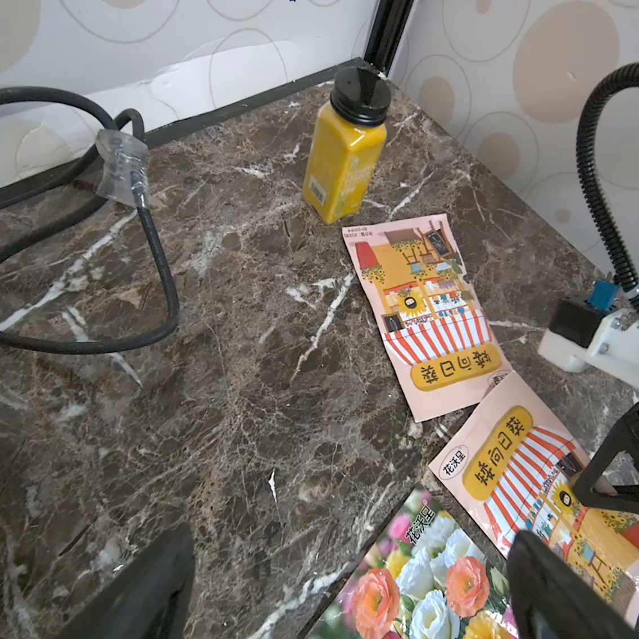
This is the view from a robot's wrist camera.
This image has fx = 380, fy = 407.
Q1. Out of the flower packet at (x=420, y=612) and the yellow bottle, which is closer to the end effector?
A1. the flower packet

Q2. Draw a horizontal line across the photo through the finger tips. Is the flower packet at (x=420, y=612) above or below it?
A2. below

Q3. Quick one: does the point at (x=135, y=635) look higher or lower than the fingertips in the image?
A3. lower

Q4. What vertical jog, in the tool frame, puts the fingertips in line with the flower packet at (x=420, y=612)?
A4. 15.8 cm down

